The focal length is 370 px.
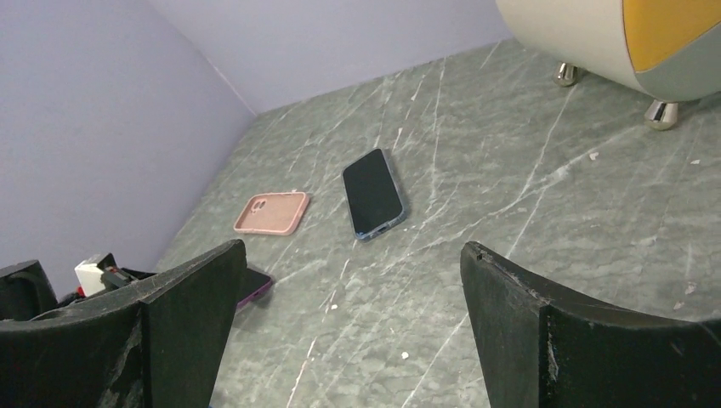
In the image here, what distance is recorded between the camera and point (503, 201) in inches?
15.23

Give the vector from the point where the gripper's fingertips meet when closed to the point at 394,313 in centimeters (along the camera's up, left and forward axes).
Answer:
(-9.5, -3.3, 22.9)

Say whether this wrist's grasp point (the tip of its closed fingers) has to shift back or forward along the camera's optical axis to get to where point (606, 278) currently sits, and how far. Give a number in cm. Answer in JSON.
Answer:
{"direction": "forward", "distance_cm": 14.2}

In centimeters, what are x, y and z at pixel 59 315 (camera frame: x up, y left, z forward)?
(-2.4, 6.5, 7.6)

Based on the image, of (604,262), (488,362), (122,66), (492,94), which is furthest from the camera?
(122,66)

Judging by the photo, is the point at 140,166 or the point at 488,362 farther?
the point at 140,166

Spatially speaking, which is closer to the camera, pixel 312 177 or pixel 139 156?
pixel 312 177

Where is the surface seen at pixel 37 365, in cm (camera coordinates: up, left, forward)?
(-2.5, 5.1, 5.6)

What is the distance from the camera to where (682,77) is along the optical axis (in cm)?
28.2

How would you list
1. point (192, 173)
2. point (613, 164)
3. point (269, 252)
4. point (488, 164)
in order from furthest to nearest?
point (192, 173)
point (269, 252)
point (488, 164)
point (613, 164)

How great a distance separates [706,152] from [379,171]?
1.111 ft

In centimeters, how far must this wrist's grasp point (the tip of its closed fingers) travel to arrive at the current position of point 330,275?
32.2

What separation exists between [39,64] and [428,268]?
754 mm

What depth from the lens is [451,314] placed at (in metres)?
0.344

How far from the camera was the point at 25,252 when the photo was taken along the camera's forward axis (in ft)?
2.014

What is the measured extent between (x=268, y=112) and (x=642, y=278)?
2.737ft

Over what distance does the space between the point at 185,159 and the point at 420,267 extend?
665 mm

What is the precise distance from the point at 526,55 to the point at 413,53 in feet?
0.673

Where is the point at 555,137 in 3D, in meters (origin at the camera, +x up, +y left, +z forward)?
(0.071, -0.205, 0.400)

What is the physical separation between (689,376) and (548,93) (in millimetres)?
460

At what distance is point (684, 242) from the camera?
27.7 centimetres

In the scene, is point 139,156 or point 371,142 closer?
point 371,142

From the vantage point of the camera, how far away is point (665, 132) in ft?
1.103

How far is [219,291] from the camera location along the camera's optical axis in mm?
124

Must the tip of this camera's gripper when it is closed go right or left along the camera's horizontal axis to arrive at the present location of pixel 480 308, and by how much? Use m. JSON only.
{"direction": "right", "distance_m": 0.043}

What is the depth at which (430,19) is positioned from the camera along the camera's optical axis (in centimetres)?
58.2

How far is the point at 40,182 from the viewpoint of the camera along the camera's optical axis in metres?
0.634
